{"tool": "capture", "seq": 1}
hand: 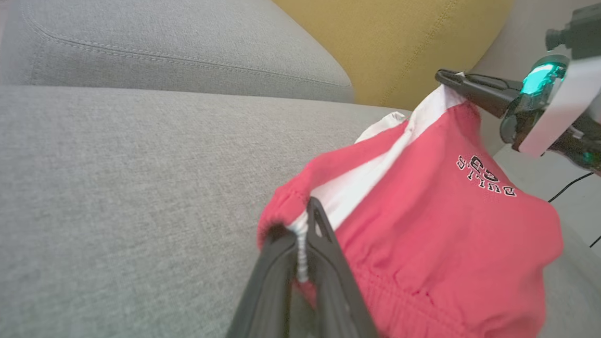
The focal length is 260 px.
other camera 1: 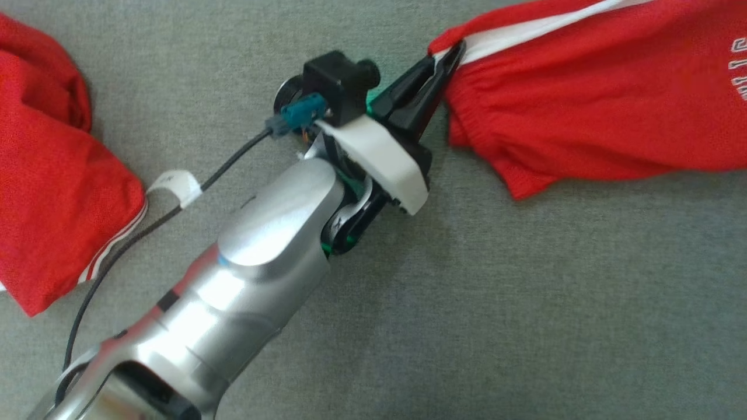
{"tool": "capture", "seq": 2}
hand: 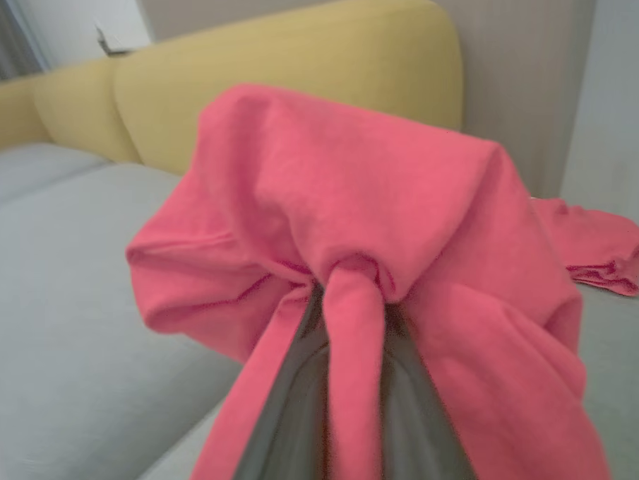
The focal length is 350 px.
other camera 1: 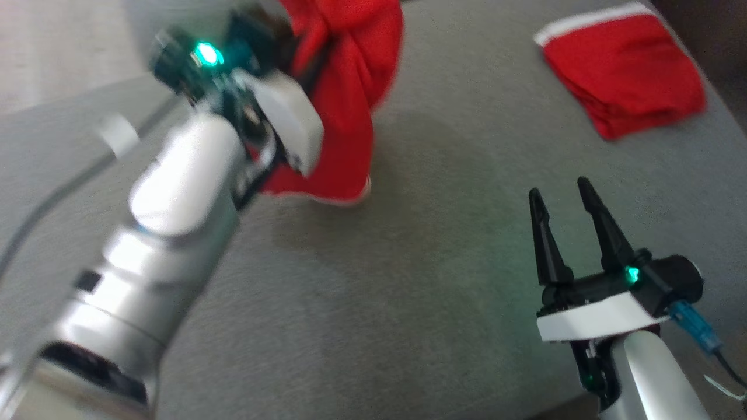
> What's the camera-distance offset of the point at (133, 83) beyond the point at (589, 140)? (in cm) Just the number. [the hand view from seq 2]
47.4
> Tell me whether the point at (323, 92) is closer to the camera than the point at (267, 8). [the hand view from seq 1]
yes
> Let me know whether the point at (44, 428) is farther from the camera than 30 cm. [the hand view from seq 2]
yes
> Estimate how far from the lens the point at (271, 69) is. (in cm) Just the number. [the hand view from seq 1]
41.9
